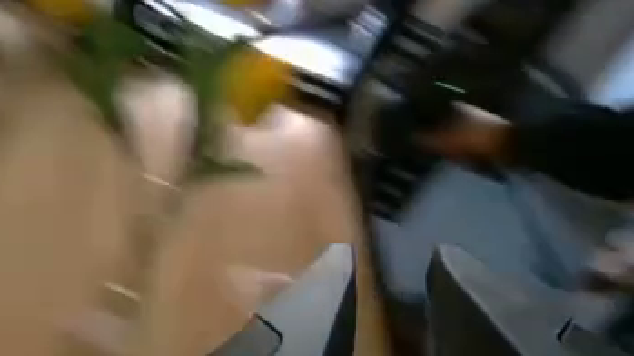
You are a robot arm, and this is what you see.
What is the distance between the camera and the point at column 525, row 320?
(A) 5.7 inches (B) 3.0 inches
B
Need to know the nearer one: the point at column 347, row 15 or the point at column 304, row 313.
(A) the point at column 347, row 15 (B) the point at column 304, row 313
B
Less than 21 inches from the camera: is that where the point at column 164, row 8 is?
(A) No (B) Yes
A
Please report the distance between the lens and the point at column 326, row 326.
(A) 2.9 inches (B) 6.1 inches (C) 1.4 inches (D) 0.6 inches
A
How far into the scene is the point at column 386, row 269, counting from the camera?
(A) 44.8 inches (B) 66.9 inches (C) 30.1 inches (D) 20.2 inches
C
